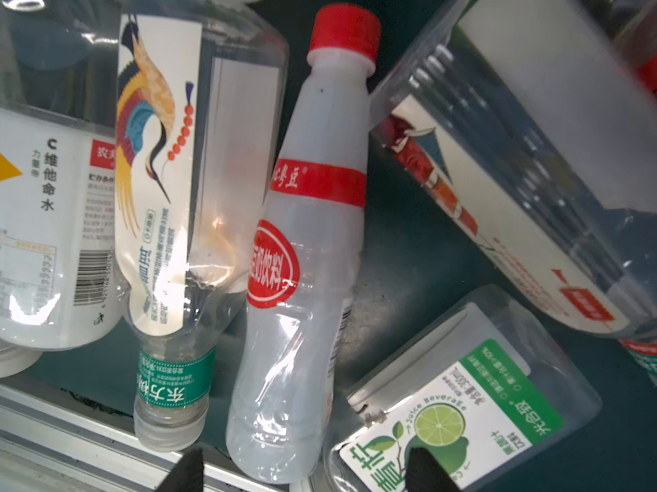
For the lime-label bottle seen at 455,408 to have a larger x coordinate than the milky red-cap bottle seen at 300,284, which way must the x-axis increase across the image: left or right?
a: left
b: right
b
If the gripper drifted off the lime-label bottle seen at 455,408 and ended up over the milky red-cap bottle seen at 300,284, which way did it drift, left or right?
a: right
b: left
b
If a scanner read this picture from top to bottom, which of the lime-label bottle seen at 455,408 or the crane-label bottle seen at 171,198 would get scanned first?
a: the lime-label bottle
b: the crane-label bottle
b
